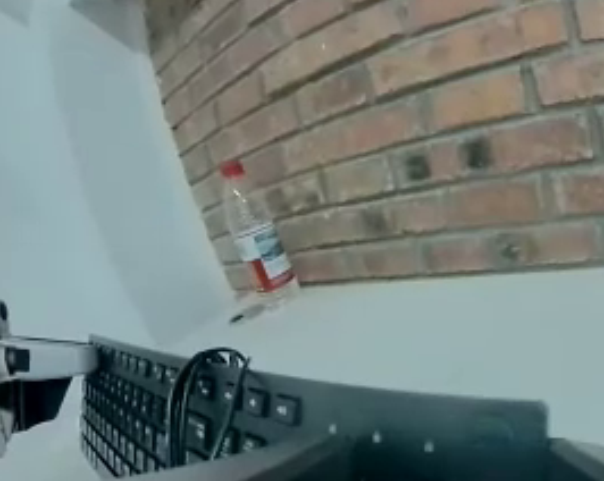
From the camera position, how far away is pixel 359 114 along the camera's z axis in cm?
42.9

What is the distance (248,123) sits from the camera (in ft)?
1.88

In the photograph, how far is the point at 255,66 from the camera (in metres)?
0.53

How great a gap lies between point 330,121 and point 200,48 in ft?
1.02

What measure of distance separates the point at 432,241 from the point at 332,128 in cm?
20.1

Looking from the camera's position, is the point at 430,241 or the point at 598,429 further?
the point at 430,241

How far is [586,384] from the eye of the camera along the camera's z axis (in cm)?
15.7

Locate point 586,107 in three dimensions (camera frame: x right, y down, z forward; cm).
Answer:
(25.7, -14.0, 24.5)

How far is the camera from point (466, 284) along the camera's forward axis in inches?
14.68

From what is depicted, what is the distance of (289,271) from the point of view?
551 mm

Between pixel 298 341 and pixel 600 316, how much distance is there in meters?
0.33

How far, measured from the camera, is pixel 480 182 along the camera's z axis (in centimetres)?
34.7

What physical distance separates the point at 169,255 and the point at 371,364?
537 mm

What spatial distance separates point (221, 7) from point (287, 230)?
14.87 inches

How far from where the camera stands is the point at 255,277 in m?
0.54

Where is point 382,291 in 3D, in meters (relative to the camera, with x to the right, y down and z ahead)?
(0.105, 0.069, 0.457)

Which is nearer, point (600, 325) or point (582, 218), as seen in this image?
point (600, 325)

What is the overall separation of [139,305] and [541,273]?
68.5 centimetres

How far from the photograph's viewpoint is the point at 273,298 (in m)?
0.54

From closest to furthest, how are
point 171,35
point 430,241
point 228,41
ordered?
1. point 430,241
2. point 228,41
3. point 171,35

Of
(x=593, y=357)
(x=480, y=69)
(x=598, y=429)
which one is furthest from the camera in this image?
(x=480, y=69)

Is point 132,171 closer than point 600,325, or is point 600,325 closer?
point 600,325

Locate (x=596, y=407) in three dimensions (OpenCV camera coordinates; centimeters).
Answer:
(16.7, 10.2, 13.9)
